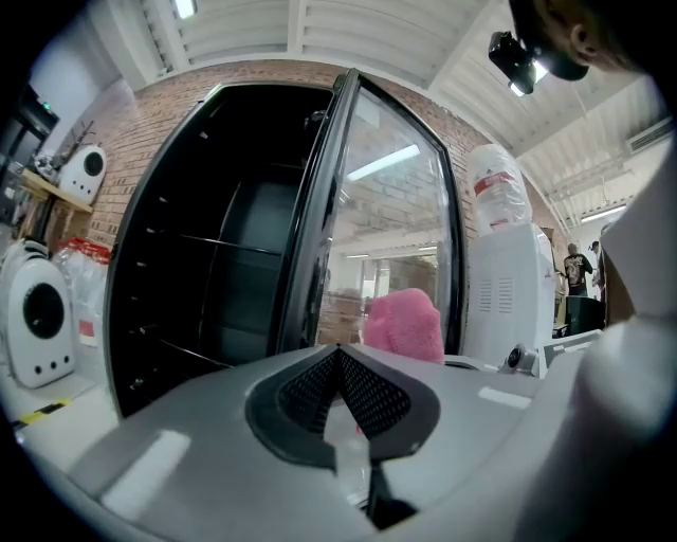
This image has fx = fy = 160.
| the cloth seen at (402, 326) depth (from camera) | 0.135 m |
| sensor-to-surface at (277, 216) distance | 0.508 m |
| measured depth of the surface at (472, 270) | 0.518 m |
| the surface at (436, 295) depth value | 0.294 m |
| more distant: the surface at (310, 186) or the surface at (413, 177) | The surface at (413, 177) |
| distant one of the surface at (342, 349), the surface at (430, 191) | The surface at (430, 191) |
